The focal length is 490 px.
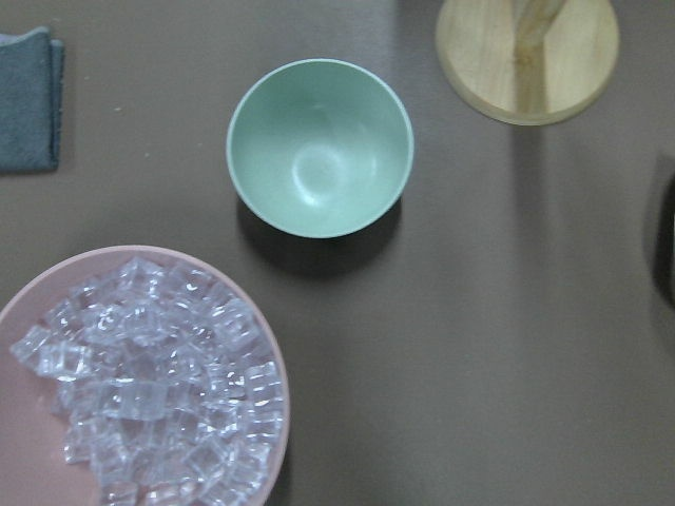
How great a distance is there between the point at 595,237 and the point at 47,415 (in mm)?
433

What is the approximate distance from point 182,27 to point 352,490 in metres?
0.413

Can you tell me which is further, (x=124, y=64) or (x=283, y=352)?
(x=124, y=64)

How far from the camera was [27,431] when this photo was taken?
1.089 ft

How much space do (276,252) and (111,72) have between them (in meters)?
0.220

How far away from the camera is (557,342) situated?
0.379 meters

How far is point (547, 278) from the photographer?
0.386 metres

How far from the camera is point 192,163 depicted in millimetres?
414

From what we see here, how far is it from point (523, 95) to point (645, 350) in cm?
22.3

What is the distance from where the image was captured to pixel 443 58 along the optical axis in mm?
410

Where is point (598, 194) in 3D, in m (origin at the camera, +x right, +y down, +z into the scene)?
(0.210, -0.046, 0.394)

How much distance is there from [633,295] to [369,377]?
0.216 m

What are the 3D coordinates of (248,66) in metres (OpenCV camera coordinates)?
(-0.079, -0.161, 0.424)

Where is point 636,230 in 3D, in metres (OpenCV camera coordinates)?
(0.237, -0.017, 0.388)

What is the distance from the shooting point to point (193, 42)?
1.410ft

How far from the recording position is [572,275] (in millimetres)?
385

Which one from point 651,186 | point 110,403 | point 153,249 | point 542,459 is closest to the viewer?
point 153,249

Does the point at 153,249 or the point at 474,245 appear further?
the point at 474,245

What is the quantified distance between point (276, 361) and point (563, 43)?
0.343 metres

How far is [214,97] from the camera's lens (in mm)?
422

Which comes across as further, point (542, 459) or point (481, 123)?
point (481, 123)

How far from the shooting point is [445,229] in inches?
15.57

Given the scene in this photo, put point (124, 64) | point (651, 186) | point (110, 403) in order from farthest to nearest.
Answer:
1. point (124, 64)
2. point (651, 186)
3. point (110, 403)
